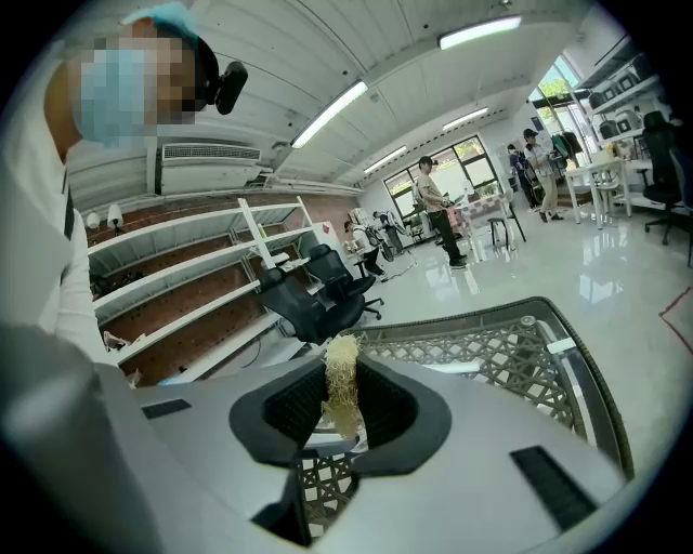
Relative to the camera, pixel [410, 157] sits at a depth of 4034 mm.
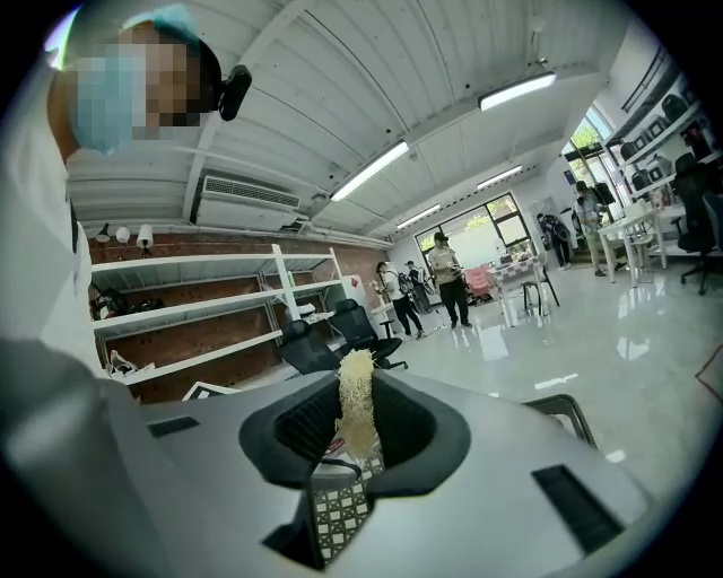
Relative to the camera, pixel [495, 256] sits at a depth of 3998 mm.
